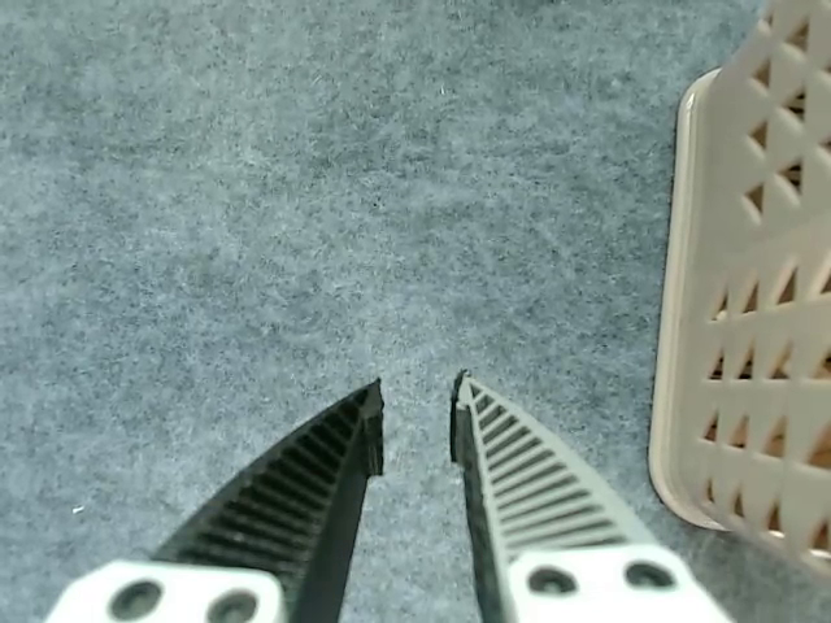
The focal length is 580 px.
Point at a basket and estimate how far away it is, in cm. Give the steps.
Pixel: (753, 297)
Endpoints: (740, 49), (740, 531)
Span in pixels = 531 − 49 = 482 px
Actual span ≈ 12.0 cm
Distance = focal length × actual span ÷ span in pixels = 580 × 12.0 ÷ 482 = 14.4 cm
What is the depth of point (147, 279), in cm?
19.7
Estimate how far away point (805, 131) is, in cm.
11.8
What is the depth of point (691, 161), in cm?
18.2
